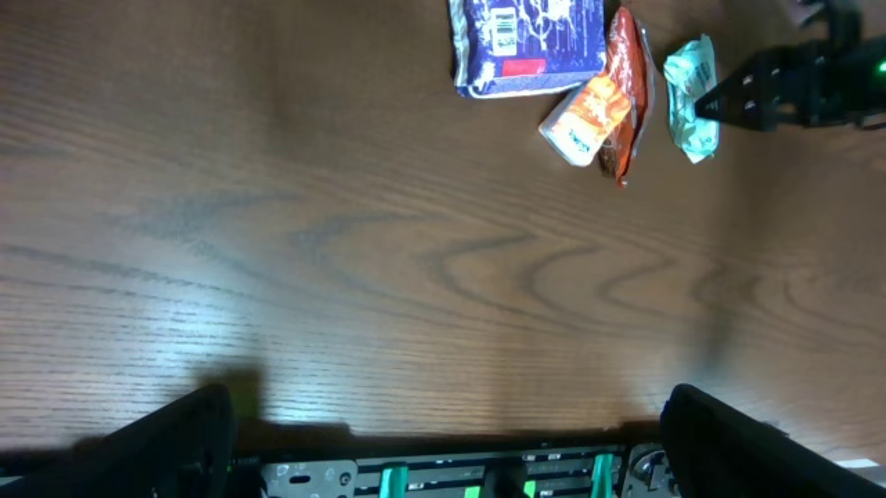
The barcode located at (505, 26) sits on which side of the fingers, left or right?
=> right
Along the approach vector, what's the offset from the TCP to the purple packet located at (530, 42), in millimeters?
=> roughly 312 millimeters
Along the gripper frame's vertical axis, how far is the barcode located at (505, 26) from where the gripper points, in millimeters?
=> up by 75 millimeters
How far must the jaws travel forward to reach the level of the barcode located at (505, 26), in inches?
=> roughly 12.1 inches
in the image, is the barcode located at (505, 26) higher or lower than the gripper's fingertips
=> higher
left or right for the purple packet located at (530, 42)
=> right
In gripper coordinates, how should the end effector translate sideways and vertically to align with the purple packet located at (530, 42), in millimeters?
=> right by 66 millimeters; up by 64 millimeters
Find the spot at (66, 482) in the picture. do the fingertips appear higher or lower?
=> higher
